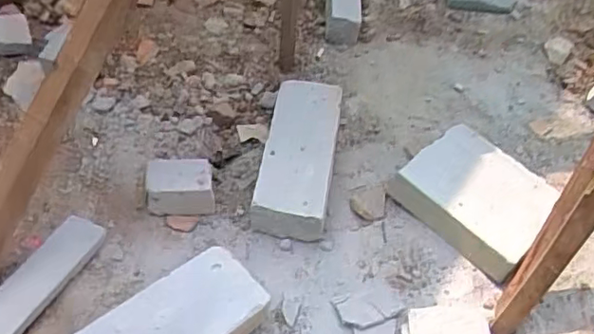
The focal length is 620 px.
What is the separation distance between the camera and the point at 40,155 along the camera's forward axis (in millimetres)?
891

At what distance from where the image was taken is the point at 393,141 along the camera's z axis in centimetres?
126.4

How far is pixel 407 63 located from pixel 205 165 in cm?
56.2

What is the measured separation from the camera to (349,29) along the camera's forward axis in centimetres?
141.4

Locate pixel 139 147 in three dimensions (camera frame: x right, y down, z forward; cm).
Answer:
(-30.7, -3.8, 120.5)

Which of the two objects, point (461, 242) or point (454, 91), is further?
point (454, 91)

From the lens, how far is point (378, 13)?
1.51 metres

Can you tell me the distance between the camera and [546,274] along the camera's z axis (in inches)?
34.42

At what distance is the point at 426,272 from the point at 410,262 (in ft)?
0.11

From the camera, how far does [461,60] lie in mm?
1420

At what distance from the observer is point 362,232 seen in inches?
44.32

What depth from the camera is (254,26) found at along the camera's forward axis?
1.44 meters

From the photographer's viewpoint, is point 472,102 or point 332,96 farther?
point 472,102

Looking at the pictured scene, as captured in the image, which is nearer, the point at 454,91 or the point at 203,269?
the point at 203,269

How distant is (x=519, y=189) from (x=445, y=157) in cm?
14.5

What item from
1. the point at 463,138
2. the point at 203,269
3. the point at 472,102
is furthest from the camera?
the point at 472,102

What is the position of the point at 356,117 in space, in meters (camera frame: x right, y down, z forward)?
(0.124, -0.104, 1.287)

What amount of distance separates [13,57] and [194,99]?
40.3 centimetres

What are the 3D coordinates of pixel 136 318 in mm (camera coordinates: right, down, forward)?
(-231, 217, 883)

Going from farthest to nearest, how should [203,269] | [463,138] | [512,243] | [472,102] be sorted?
[472,102] > [463,138] > [512,243] > [203,269]

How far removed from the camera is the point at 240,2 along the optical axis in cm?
147.5

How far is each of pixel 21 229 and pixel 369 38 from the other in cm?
86.1

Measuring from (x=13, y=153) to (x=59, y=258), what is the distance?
0.697ft
